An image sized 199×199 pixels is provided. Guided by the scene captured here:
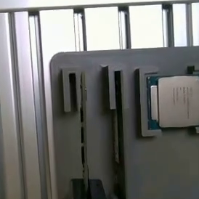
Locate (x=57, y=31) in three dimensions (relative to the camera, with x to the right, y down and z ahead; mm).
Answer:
(-37, -60, 250)

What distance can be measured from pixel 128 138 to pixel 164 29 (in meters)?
0.104

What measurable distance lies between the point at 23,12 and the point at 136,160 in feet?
0.537

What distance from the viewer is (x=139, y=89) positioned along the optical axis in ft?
0.805

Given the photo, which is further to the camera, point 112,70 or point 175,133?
point 175,133

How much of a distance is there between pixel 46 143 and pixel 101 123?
0.053 metres

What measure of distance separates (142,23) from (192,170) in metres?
0.139

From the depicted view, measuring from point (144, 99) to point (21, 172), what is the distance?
0.410 ft

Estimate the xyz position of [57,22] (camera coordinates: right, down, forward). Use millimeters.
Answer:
(-37, -68, 250)

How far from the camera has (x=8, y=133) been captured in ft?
0.805

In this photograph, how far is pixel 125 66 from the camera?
0.253 metres

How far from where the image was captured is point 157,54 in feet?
0.847

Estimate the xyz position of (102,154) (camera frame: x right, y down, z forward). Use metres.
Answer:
(0.002, 0.049, 0.251)

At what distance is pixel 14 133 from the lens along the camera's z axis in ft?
0.807

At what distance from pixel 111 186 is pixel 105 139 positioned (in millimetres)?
42

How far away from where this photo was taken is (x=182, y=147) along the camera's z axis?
26.4cm

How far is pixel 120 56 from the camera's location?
25.3 cm

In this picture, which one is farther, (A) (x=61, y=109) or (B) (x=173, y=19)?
(B) (x=173, y=19)

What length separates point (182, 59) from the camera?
0.860 feet

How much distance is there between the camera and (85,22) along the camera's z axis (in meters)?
0.255

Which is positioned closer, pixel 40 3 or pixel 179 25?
pixel 40 3
